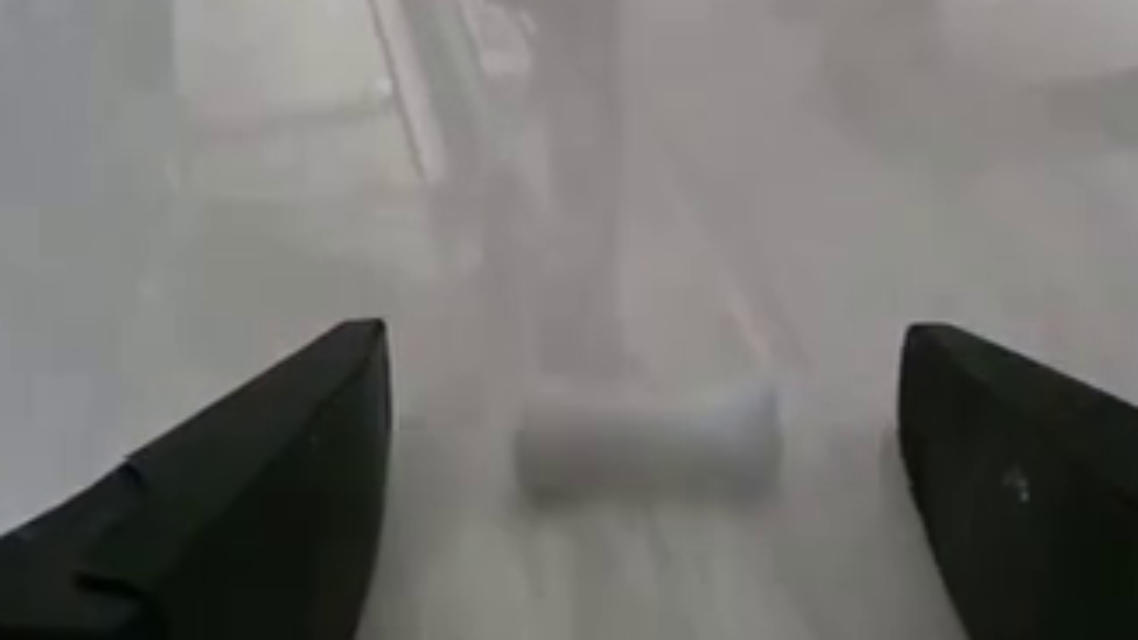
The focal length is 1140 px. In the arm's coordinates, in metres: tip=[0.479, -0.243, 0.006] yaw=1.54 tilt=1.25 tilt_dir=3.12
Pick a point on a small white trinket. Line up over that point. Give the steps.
Small white trinket: at (646, 442)
Going straight down, the gripper lands at: (653, 390)
Gap right in the picture ≈ -0.002 m
Gap up in the picture ≈ -0.007 m
Picture right, in the arm's axes = (cos(yaw), sin(yaw)) = (cos(1.54), sin(1.54)) = (0.031, 1.000)
Picture up, in the arm's axes = (-sin(yaw), cos(yaw)) = (-1.000, 0.031)
Move = gap right × picture right + gap up × picture up = -0.002 × (0.031, 1.000) + (-0.007) × (-1.000, 0.031) = (0.007, -0.002) m
Goal = tip + move = (0.479, -0.243) + (0.007, -0.002) = (0.486, -0.245) m
Length of the move = √(0.007² + (-0.002)²) = 0.007 m
Lined up before the move (within 0.02 m)? 0.007 < 0.02, so yes
